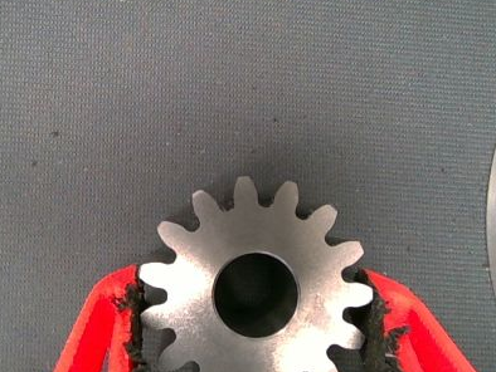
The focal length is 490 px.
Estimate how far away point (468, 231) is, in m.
0.116
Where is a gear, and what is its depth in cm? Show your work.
Position in the image: (242, 346)
Edges: (144, 322), (341, 276)
Apparent size = √((341 − 144)² + (322 − 276)²) = 202 px
Actual size ≈ 3.6 cm
Depth = focal length × actual size ÷ apparent size = 490 × 3.6 ÷ 202 = 8.7 cm
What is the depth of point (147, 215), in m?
0.113
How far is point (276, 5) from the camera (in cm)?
11.9
